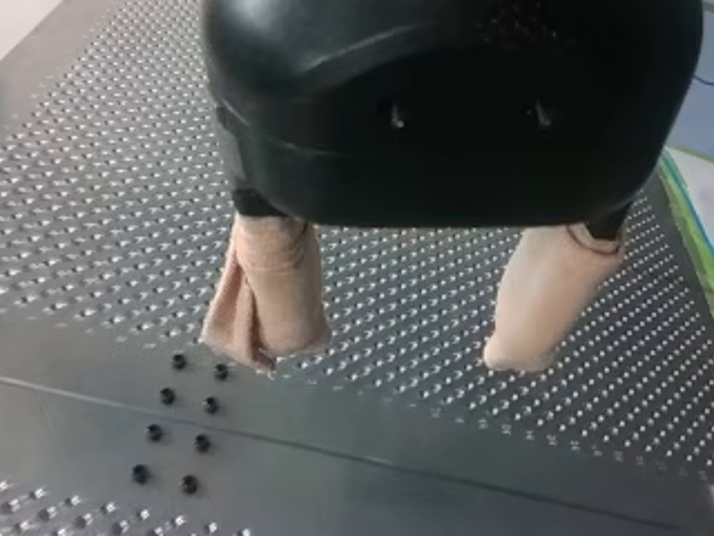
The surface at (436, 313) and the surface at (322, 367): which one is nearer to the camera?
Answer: The surface at (322, 367)
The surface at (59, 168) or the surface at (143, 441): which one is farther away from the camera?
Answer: The surface at (59, 168)
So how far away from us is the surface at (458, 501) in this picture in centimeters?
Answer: 46.7 centimeters
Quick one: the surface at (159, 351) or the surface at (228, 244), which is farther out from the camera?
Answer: The surface at (228, 244)
